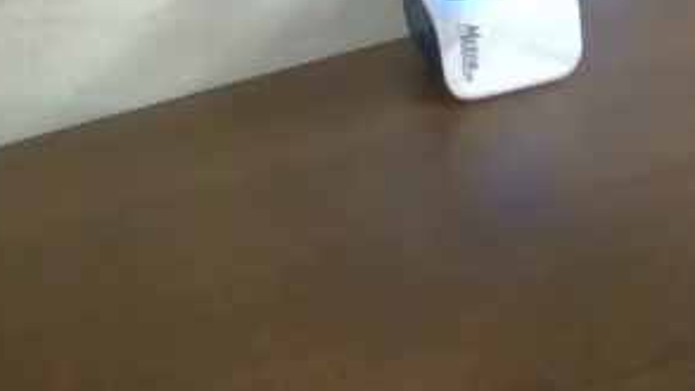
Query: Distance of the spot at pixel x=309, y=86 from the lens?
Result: ~599mm
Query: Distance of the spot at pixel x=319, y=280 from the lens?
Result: ~401mm
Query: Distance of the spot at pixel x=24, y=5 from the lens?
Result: ~560mm
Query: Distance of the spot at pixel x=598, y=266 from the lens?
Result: ~384mm
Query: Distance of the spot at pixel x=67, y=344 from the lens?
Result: ~381mm
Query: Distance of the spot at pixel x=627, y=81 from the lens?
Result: ~527mm
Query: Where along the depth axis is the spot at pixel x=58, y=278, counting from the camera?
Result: ~433mm
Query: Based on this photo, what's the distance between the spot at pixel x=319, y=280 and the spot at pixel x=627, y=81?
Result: ~255mm
